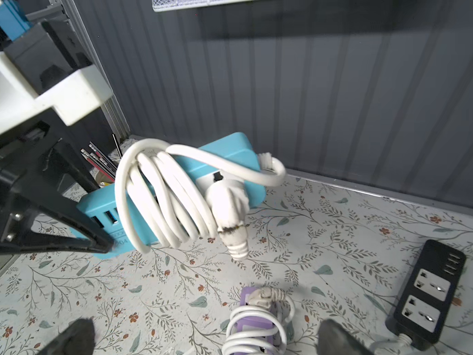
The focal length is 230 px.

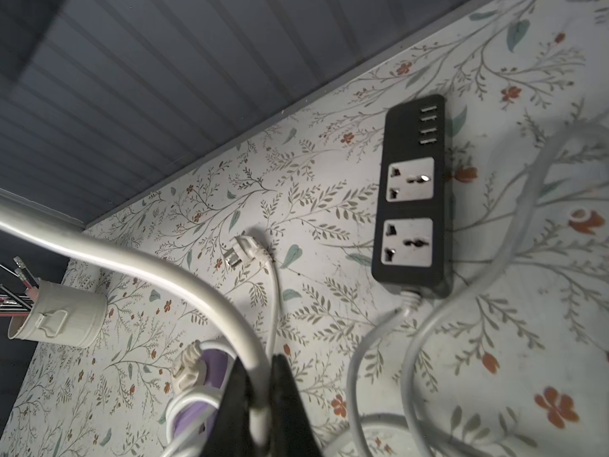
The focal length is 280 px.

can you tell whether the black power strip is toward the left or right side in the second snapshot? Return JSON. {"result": "right"}
